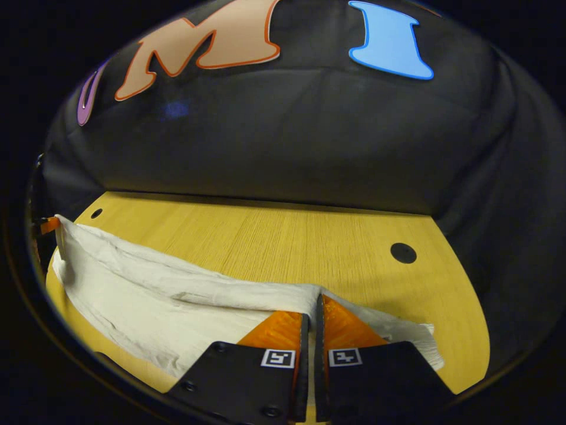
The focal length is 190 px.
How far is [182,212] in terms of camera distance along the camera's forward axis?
40.3cm

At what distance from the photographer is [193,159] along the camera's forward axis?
0.36 m

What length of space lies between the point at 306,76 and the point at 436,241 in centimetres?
45.9

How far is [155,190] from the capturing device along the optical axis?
43.7cm

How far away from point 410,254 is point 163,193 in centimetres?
64.9

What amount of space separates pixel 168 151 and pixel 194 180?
10.4 centimetres

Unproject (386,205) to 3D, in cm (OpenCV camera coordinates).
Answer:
(23.9, -1.9, 39.1)

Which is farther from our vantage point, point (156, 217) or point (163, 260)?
point (156, 217)

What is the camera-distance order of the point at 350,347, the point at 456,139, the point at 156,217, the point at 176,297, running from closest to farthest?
the point at 350,347 < the point at 176,297 < the point at 456,139 < the point at 156,217

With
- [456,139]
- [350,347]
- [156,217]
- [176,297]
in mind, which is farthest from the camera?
[156,217]

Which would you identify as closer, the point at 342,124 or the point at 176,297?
the point at 176,297

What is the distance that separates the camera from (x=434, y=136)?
0.25 metres

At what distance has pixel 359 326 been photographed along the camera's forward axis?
8.5cm

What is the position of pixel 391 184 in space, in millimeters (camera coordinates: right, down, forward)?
(225, -69, 345)

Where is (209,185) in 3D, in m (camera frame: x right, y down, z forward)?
(-0.171, -0.069, 0.404)

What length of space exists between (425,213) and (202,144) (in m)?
0.56

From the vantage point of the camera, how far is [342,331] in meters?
0.08

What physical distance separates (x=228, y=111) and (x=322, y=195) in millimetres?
271

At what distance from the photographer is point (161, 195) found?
0.47 meters

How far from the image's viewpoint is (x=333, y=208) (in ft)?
1.40

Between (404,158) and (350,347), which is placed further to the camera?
(404,158)

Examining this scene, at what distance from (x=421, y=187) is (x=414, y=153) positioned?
3.95 inches

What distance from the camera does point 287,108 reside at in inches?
10.76
